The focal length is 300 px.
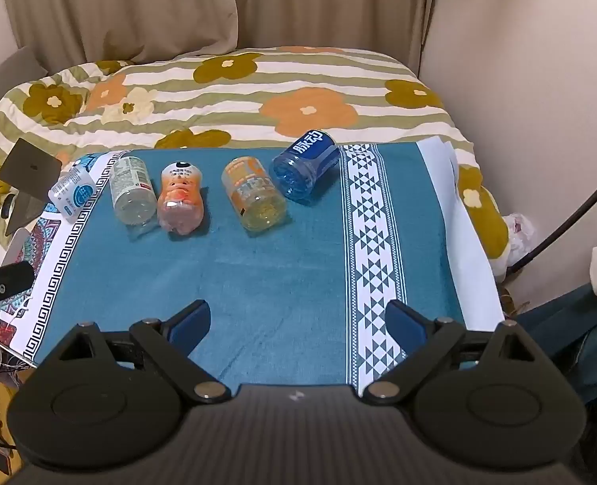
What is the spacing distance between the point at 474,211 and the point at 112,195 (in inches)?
24.44

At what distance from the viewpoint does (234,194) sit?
13.28 inches

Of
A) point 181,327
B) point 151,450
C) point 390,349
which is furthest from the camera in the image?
point 390,349

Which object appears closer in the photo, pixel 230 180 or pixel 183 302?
pixel 183 302

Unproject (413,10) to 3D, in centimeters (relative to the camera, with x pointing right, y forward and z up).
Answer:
(53.5, 97.2, 106.5)

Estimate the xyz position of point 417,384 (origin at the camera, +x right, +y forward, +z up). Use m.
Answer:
(0.028, 0.059, -0.033)

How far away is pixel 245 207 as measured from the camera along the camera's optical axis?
322 mm

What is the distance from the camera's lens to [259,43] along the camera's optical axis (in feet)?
3.904

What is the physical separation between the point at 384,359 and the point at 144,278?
0.289 metres

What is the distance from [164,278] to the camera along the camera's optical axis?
32.6 cm

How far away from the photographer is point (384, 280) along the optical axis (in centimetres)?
32.6

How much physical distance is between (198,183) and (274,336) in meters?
0.212

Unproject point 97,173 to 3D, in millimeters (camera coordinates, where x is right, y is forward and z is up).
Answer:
(-359, 431, 123)

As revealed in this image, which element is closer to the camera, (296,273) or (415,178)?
(296,273)

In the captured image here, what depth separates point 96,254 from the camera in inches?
13.46

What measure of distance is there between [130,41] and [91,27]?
0.257m

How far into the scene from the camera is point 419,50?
1.091 m

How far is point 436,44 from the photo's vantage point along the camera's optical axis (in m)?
0.966

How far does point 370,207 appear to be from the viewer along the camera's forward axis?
0.385 m

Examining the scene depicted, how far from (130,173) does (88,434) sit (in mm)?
378

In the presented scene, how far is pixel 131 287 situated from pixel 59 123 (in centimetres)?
108.5

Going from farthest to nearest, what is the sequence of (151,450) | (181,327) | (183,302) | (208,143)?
(208,143) → (183,302) → (181,327) → (151,450)

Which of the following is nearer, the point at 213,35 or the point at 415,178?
the point at 415,178
